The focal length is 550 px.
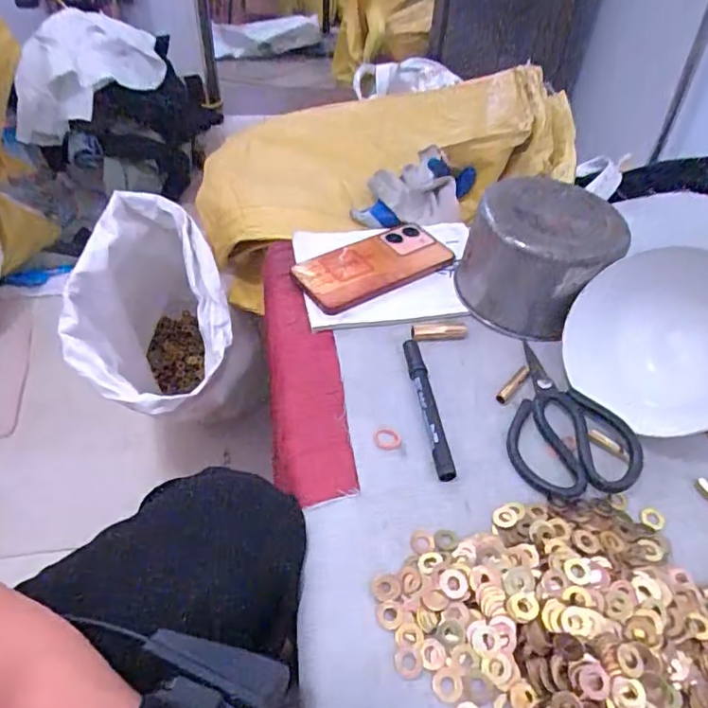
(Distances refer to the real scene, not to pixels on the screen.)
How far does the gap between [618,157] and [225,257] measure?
2.633ft

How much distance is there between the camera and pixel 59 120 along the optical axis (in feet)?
3.17

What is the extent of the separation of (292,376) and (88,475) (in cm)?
62.0

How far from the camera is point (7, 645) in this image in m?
0.26

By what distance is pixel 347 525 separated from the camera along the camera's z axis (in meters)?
0.37

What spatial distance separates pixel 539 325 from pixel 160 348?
0.71 metres

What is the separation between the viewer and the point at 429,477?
0.40 meters

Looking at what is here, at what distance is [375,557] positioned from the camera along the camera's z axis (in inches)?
14.09

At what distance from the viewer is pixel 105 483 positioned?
914 millimetres

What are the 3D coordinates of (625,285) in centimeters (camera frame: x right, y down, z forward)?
(21.6, -5.5, 43.5)

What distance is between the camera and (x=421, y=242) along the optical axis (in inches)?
22.39

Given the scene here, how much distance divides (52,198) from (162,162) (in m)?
0.24

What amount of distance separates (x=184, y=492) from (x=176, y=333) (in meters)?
0.68

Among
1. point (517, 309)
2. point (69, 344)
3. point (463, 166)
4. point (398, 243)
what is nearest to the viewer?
point (517, 309)

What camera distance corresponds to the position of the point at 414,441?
419mm

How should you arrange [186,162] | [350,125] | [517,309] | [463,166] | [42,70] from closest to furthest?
[517,309]
[463,166]
[350,125]
[42,70]
[186,162]

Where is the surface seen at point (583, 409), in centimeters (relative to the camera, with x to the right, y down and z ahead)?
(18.4, 4.4, 43.7)

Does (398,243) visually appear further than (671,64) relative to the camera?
No

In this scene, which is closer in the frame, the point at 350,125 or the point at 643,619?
the point at 643,619

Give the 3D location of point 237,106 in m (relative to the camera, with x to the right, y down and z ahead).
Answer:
(-0.327, -0.692, 1.523)

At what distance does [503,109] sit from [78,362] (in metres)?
0.71

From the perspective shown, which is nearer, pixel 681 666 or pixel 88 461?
pixel 681 666

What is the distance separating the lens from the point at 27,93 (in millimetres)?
963
